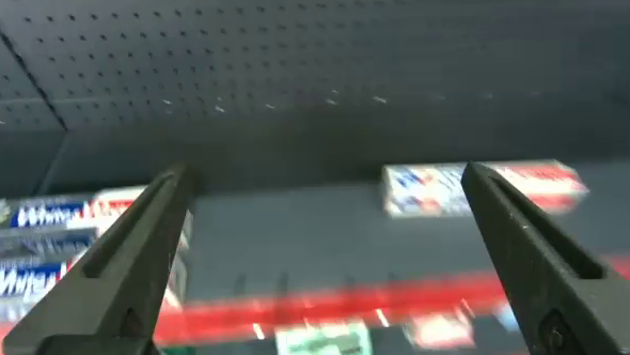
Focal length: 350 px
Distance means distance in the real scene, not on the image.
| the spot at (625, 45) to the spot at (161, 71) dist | 66.0 centimetres |
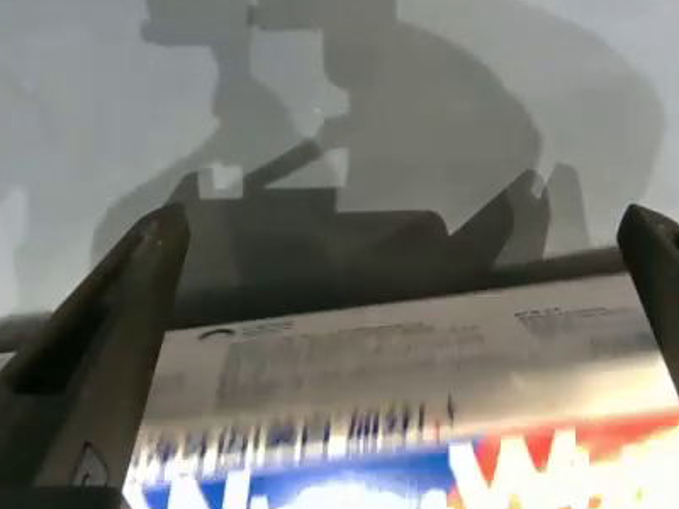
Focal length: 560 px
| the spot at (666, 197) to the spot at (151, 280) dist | 14.4 centimetres |
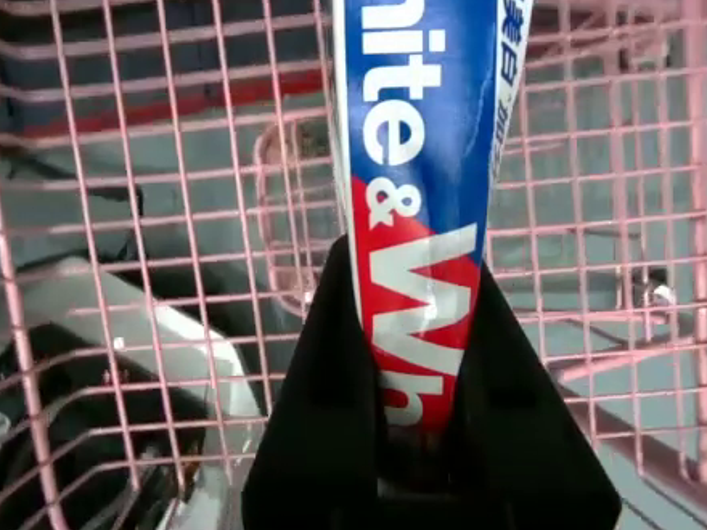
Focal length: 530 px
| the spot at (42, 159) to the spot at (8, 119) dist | 7.2 centimetres |
